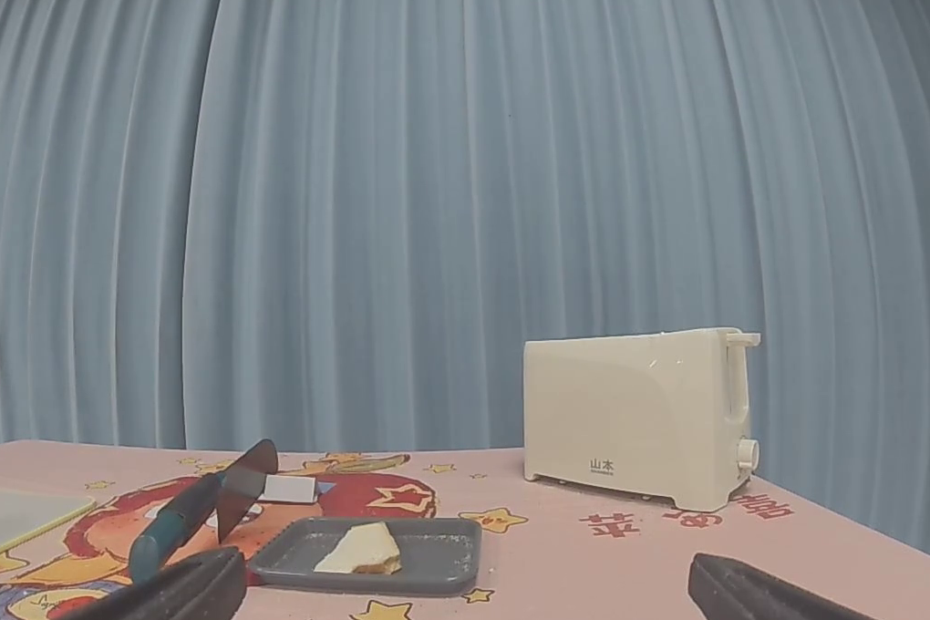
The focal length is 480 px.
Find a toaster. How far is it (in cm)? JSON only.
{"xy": [650, 416], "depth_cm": 41.3}
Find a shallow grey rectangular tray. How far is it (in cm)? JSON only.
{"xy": [438, 552], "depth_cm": 33.5}
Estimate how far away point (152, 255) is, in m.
1.218
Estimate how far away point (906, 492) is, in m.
1.109
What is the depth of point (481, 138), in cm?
121.8
